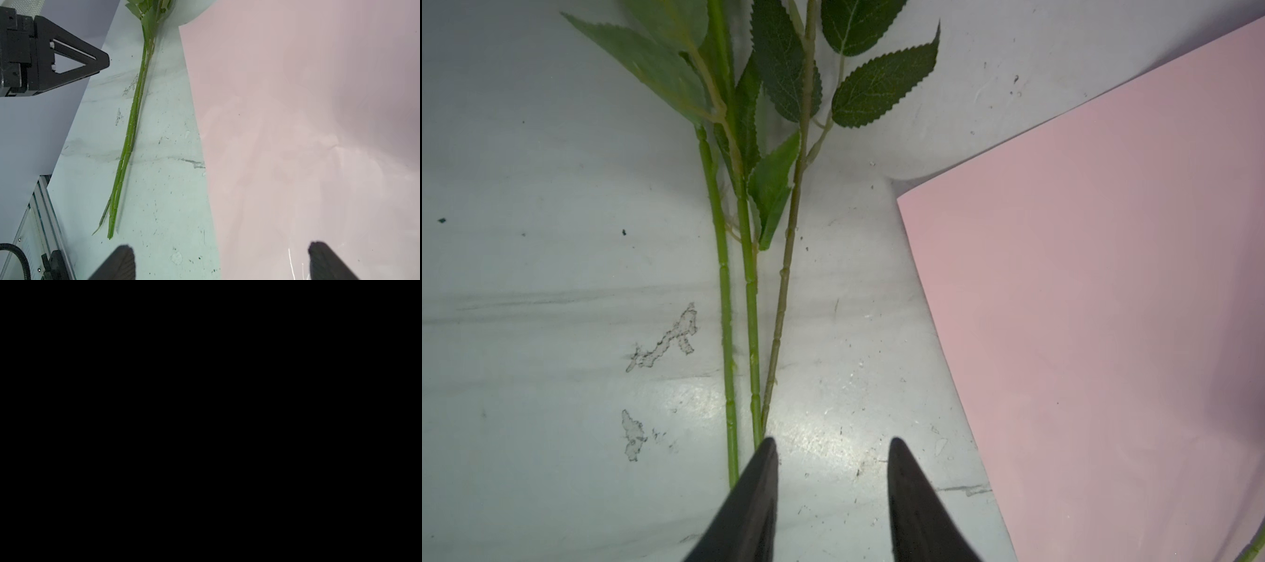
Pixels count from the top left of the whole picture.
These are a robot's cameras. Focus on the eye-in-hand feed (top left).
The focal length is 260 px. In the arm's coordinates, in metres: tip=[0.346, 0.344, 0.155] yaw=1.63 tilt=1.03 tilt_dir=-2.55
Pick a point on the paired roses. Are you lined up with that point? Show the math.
Paired roses: at (144, 60)
Going straight down, the gripper lands at: (329, 234)
Offset right in the image: about -0.238 m
Offset up in the image: about 0.221 m
Image right, in the arm's axes = (cos(yaw), sin(yaw)) = (cos(1.63), sin(1.63)) = (-0.059, 0.998)
Image up, in the arm's axes = (-sin(yaw), cos(yaw)) = (-0.998, -0.059)
Move = offset right * image right + offset up * image up = -0.238 * (-0.059, 0.998) + 0.221 * (-0.998, -0.059) = (-0.207, -0.251) m
Target = tip + move = (0.346, 0.344) + (-0.207, -0.251) = (0.139, 0.093) m
Length of the move = sqrt((-0.207)^2 + (-0.251)^2) = 0.325 m
Lined up (within 0.02 m)? 0.325 >= 0.02, so no
